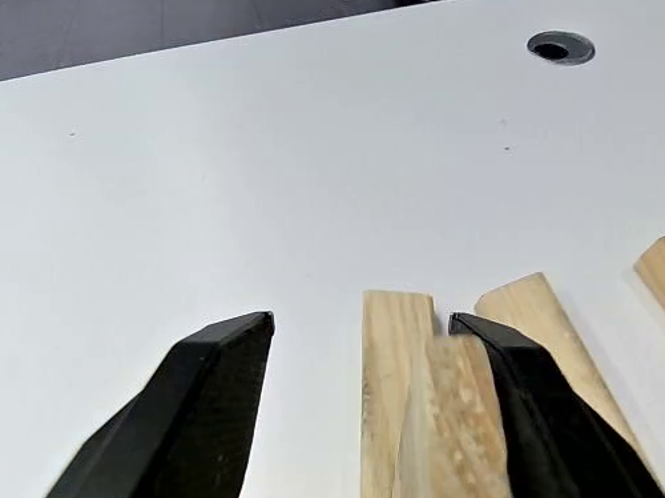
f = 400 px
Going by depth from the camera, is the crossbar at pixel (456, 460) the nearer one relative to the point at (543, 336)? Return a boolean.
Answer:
true
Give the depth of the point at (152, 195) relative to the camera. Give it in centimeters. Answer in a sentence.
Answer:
That's 30.6cm.
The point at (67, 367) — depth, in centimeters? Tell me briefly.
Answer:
Close to 22.4cm.
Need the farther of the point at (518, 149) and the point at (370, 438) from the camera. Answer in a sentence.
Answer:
The point at (518, 149) is further away.
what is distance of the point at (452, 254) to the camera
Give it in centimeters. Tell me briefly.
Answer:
24.1cm or so.
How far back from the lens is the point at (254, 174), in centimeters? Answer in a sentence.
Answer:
I'd say 30.9cm.
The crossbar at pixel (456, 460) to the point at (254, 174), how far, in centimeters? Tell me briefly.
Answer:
About 27.6cm, straight-line.
